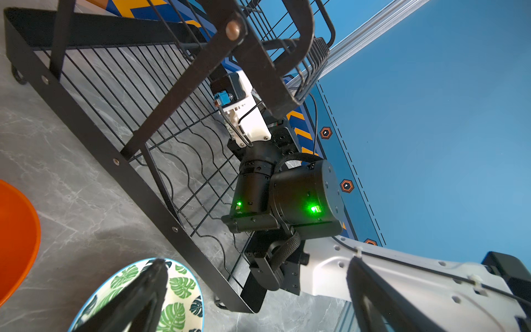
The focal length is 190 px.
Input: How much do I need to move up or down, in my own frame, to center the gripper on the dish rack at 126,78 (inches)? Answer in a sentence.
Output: In the gripper's frame, the dish rack at 126,78 sits relative to its pointing line, up or down, at 2.6 inches up.
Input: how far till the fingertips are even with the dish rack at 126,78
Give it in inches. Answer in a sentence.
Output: The fingertips would draw even with the dish rack at 126,78 after a forward move of 10.3 inches.
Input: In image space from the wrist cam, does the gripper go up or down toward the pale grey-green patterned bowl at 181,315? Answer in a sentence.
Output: To be aimed dead at the pale grey-green patterned bowl at 181,315, I should move in my camera view down.
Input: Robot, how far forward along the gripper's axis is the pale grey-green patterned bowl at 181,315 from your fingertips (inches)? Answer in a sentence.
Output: The forward distance from the fingertips along the gripper's axis to the pale grey-green patterned bowl at 181,315 is 2.3 inches.
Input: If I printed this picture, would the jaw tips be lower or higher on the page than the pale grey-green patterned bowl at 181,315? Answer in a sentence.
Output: The jaw tips are higher in the picture.
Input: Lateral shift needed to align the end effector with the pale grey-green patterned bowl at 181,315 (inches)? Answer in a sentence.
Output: Taken left-right from the claw, the pale grey-green patterned bowl at 181,315 is located 3.6 inches to the left.
